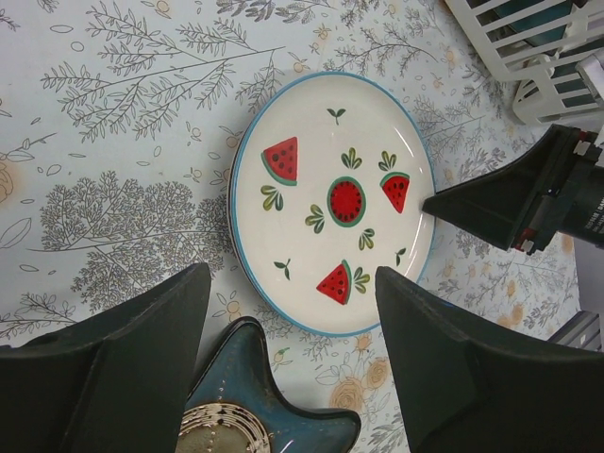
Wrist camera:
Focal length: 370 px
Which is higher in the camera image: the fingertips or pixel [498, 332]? The fingertips
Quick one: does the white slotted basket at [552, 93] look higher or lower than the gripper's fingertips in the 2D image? Higher
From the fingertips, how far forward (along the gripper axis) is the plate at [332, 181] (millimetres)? 137mm
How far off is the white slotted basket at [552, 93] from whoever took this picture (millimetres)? 405mm
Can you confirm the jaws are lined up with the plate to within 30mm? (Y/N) N
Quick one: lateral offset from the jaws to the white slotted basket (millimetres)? Right 285mm
